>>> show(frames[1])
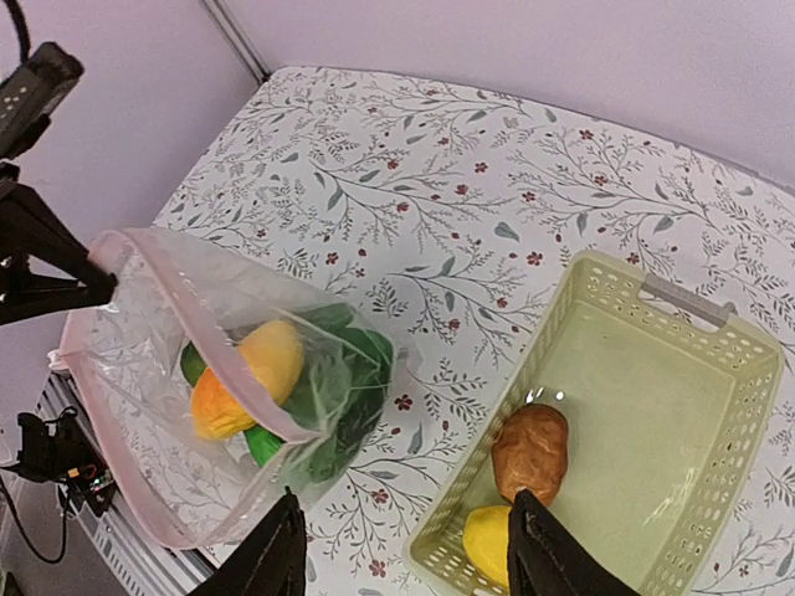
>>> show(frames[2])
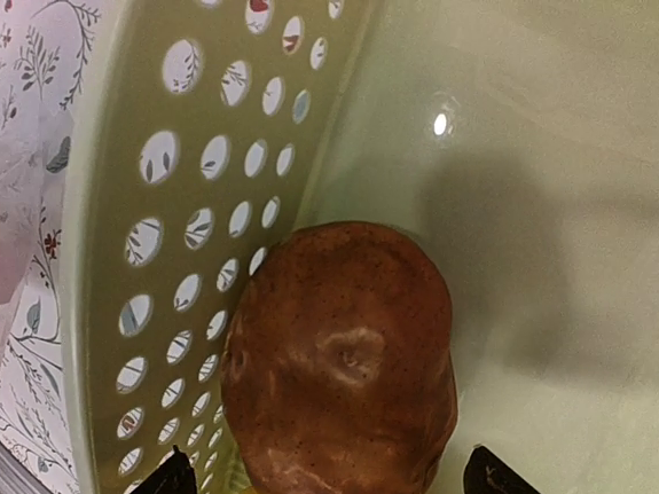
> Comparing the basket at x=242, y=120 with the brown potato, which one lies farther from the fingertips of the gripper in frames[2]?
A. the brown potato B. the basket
B
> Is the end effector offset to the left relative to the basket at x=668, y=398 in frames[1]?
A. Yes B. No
A
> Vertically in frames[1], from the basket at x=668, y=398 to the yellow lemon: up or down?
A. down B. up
A
